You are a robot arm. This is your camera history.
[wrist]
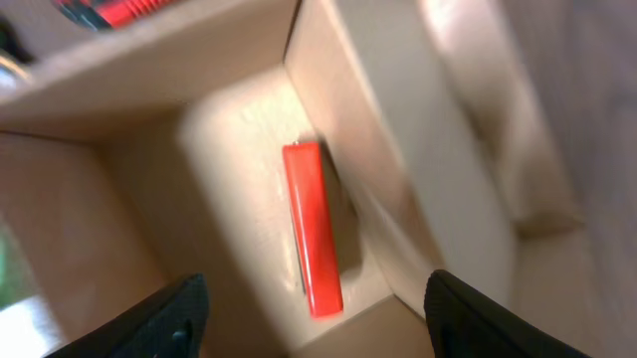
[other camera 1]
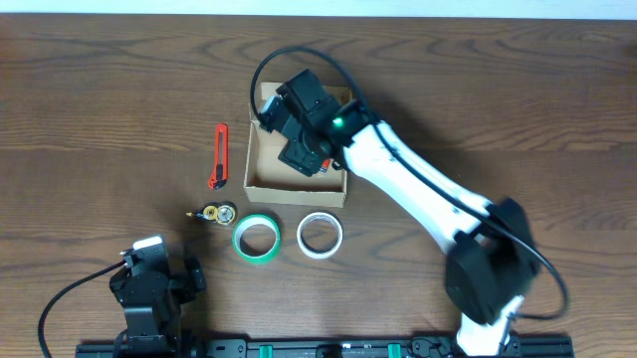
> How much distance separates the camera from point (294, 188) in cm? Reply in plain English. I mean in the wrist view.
That's 18.2 cm.
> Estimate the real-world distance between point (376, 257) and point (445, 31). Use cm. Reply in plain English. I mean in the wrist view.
I get 16.5 cm.
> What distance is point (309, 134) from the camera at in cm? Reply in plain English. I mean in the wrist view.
The camera is 21.3 cm from point (309, 134).
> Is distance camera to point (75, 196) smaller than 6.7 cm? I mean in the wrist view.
no
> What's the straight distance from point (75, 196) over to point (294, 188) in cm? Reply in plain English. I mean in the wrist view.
~10.8 cm
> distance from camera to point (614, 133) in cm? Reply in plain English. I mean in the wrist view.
It's roughly 26.4 cm from the lens.
